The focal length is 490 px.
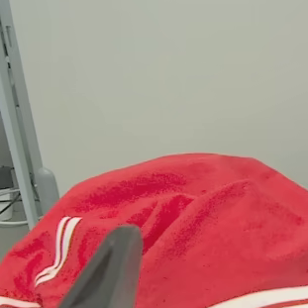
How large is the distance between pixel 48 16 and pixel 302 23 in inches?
17.07

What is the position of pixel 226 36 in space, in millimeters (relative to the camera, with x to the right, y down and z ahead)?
(109, -175, 737)

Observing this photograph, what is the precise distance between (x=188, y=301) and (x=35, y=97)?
0.75m

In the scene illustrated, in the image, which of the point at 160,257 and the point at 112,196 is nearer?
the point at 160,257

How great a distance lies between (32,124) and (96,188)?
2.065 ft

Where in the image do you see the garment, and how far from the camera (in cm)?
(200,262), 28.4 cm

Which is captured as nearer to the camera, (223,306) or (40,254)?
(223,306)

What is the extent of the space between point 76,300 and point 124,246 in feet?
0.05

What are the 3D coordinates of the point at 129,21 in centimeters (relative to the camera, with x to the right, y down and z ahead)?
(-3.5, -20.6, 80.9)

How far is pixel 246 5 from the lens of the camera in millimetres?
708

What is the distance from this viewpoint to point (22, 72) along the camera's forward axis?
3.124ft

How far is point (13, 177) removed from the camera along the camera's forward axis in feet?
5.25

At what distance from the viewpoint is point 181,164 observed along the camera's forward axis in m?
0.37

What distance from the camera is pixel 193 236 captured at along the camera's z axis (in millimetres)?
296

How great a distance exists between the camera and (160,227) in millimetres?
309

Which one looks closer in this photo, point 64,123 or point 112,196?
point 112,196

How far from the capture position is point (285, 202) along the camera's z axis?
0.35m

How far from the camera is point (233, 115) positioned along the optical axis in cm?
77.3
